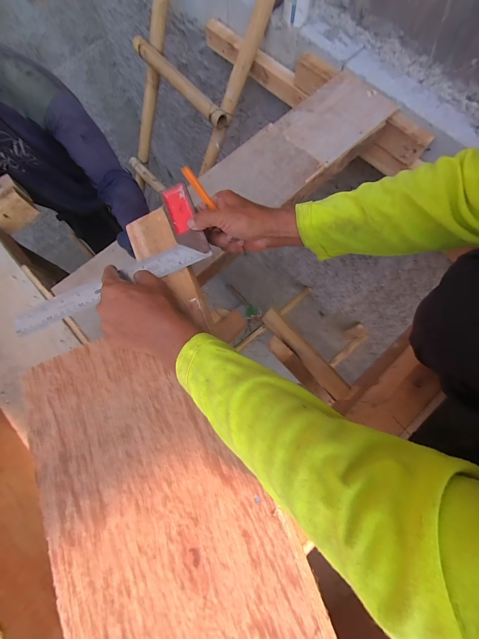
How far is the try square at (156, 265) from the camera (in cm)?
36.9
